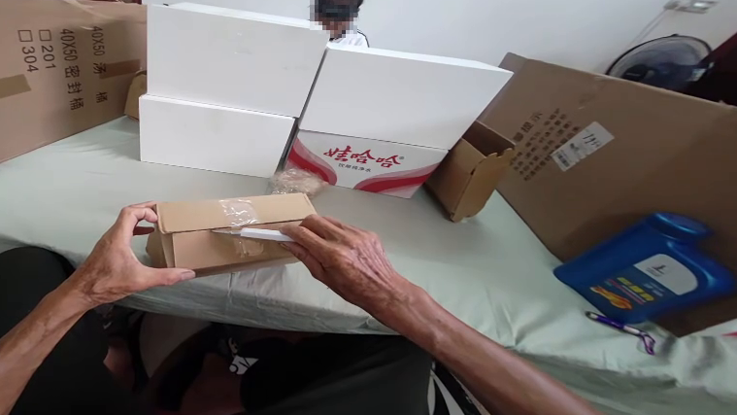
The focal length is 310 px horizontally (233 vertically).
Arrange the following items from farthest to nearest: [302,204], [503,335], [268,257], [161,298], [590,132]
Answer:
[590,132], [503,335], [161,298], [302,204], [268,257]

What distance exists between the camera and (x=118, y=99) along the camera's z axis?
67.8 centimetres

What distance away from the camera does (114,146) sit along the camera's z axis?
0.62 meters

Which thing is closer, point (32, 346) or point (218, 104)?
point (32, 346)

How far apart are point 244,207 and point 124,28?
77.0 cm

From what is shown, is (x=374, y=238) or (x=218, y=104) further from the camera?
(x=218, y=104)

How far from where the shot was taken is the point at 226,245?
343mm

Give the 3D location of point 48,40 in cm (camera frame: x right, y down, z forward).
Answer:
(-62.8, -44.7, 38.0)

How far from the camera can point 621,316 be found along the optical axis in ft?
2.56

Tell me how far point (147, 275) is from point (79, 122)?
29.09 inches

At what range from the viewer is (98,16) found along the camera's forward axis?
1.474 ft

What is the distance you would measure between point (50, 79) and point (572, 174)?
1.21 m

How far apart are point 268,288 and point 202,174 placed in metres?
0.37

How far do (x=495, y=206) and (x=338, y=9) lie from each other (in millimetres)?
1036

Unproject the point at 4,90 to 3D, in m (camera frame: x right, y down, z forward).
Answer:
(-0.685, -0.288, 0.350)

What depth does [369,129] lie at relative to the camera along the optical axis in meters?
0.72

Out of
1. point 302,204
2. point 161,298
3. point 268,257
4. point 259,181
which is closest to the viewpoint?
point 268,257

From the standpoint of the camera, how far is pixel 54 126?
1.699 feet

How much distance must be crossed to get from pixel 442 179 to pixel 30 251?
0.87 meters

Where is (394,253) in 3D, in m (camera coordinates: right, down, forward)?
(0.040, 0.119, 0.720)

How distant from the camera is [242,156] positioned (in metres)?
0.66

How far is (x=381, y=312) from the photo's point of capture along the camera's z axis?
0.34 meters

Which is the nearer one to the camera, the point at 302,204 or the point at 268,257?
the point at 268,257
